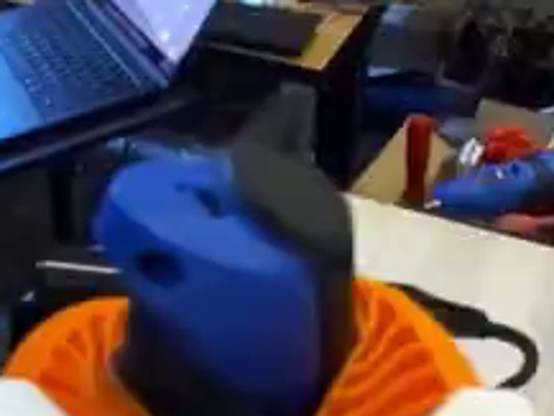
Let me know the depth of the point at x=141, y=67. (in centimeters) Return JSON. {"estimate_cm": 108.4}
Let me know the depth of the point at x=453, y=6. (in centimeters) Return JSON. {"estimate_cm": 287.6}
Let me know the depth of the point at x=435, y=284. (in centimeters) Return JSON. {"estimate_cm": 79.3}
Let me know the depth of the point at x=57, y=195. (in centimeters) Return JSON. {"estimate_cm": 114.7}
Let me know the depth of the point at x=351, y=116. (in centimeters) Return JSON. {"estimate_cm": 181.0}
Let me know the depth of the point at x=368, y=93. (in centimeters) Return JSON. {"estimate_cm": 280.4}
